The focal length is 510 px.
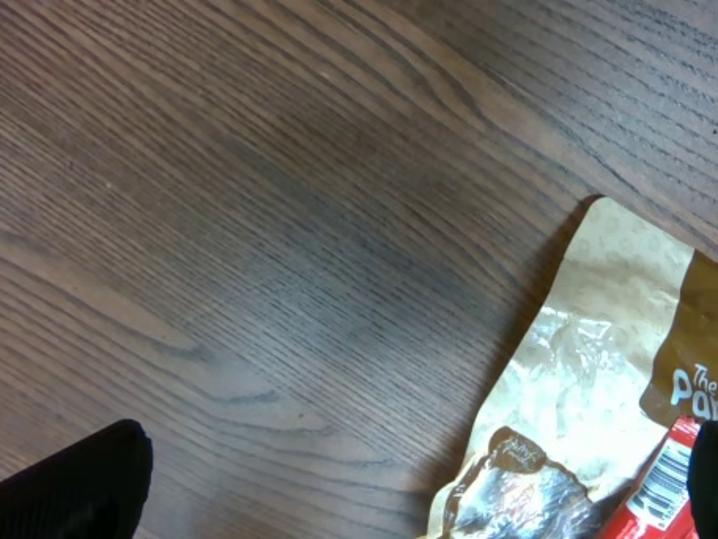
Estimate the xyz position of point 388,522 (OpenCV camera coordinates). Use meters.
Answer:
(0.015, 0.125, 0.251)

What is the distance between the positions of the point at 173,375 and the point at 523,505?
0.550 feet

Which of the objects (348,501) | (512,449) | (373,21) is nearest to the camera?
(373,21)

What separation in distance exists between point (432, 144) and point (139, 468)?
141mm

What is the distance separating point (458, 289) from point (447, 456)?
0.270 ft

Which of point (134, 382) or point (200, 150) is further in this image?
point (134, 382)

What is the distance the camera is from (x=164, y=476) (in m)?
0.272

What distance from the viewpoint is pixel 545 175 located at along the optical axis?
0.183m

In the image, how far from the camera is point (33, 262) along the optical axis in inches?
9.62

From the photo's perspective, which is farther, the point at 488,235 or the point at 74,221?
the point at 74,221

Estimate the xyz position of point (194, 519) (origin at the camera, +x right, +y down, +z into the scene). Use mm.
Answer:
(-85, 131, 277)

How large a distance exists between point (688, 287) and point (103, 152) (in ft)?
0.780

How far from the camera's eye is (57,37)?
208 mm

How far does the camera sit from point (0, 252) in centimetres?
24.6

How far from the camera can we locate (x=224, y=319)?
9.18 inches

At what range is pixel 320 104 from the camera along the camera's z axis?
193 millimetres

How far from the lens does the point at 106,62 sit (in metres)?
0.207

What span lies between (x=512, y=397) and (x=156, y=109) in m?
0.181

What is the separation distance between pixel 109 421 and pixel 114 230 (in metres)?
0.101

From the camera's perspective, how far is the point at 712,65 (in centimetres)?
15.9

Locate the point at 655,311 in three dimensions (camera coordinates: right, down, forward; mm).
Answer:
(112, 16, 182)

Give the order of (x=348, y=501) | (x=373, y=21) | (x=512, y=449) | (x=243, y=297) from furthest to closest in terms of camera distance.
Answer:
(x=348, y=501) → (x=243, y=297) → (x=512, y=449) → (x=373, y=21)

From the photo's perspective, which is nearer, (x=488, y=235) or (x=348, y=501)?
(x=488, y=235)
